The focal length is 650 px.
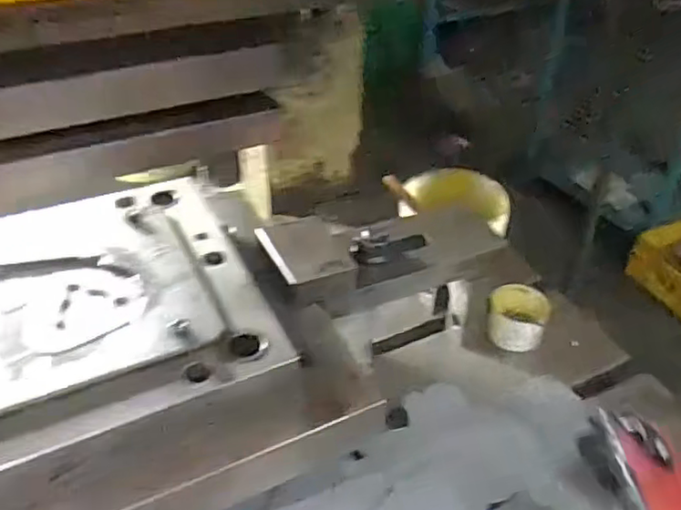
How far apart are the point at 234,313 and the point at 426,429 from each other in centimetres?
23.7

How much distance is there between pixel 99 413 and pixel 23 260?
18.5 centimetres

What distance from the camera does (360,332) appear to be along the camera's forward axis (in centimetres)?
65.6

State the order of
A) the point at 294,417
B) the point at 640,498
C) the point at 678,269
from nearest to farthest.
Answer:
1. the point at 640,498
2. the point at 294,417
3. the point at 678,269

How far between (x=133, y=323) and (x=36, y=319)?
0.076 m

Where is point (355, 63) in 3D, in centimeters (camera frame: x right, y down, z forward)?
(2.2, -26.5, 89.8)

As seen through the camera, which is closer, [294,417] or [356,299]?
[294,417]

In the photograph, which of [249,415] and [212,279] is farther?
[212,279]

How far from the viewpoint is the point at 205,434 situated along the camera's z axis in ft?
1.593

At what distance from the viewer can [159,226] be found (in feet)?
1.994

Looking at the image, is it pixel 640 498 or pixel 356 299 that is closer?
pixel 640 498

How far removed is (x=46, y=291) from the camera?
54.3 centimetres

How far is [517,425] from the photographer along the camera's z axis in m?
0.657

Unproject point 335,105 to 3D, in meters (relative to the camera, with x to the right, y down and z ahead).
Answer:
(-0.007, -0.212, 0.924)

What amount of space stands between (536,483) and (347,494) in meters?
0.183

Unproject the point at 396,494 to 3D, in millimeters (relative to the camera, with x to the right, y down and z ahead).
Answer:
(49, 212, 573)

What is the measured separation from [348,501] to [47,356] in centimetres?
27.0

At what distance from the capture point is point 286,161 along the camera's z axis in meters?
0.937

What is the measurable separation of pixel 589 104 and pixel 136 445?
2.369 metres

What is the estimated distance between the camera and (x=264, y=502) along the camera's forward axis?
1.798 ft

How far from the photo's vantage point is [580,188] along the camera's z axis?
102.78 inches

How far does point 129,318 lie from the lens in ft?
1.697

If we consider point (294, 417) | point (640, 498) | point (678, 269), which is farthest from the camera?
point (678, 269)
